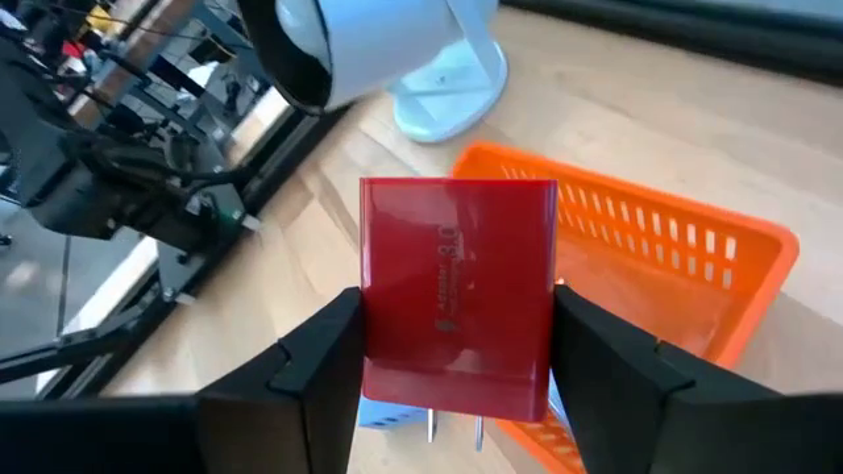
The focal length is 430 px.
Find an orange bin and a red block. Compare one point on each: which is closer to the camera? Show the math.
Orange bin: at (659, 237), depth ~ 19.1 cm
Red block: at (459, 283), depth ~ 9.6 cm
Comparison: 9.6 < 19.1
Answer: red block
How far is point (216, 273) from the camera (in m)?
0.444
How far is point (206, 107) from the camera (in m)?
2.661
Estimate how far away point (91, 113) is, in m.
1.334
